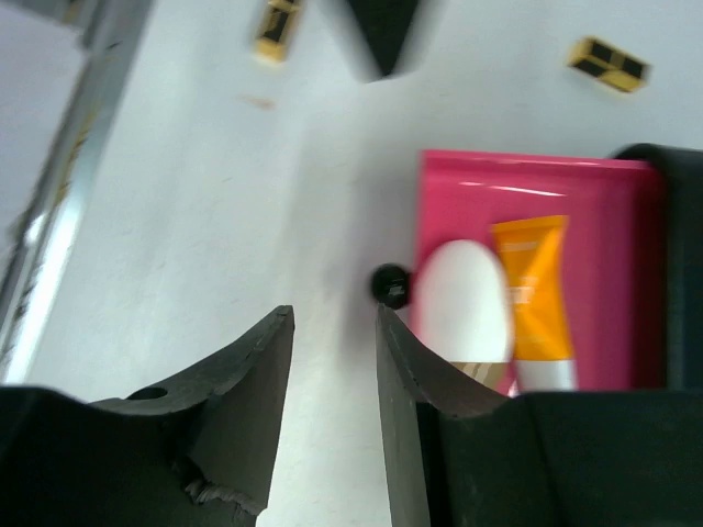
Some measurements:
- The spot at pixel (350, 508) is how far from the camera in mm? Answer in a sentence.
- The distance between the camera and the spot at pixel (350, 508) comes out to 374 millimeters.
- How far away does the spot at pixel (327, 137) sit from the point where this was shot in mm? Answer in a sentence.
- From where the picture was taken, the spot at pixel (327, 137) is about 382 millimeters away.
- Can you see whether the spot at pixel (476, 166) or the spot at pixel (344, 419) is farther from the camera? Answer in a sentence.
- Of the spot at pixel (476, 166) and the spot at pixel (344, 419), the more remote from the camera is the spot at pixel (344, 419).
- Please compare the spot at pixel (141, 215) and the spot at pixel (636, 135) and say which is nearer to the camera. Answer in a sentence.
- Between the spot at pixel (141, 215) and the spot at pixel (636, 135), the one more in the foreground is the spot at pixel (141, 215).
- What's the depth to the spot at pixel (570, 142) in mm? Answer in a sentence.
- From the viewpoint of this photo, the spot at pixel (570, 142) is 428 millimeters away.
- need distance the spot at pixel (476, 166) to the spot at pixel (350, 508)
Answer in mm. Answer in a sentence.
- Taking depth into account, the spot at pixel (476, 166) and the spot at pixel (350, 508) are 304 millimeters apart.
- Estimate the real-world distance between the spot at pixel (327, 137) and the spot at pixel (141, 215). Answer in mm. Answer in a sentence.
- The spot at pixel (141, 215) lies at a distance from the spot at pixel (327, 137) of about 171 millimeters.
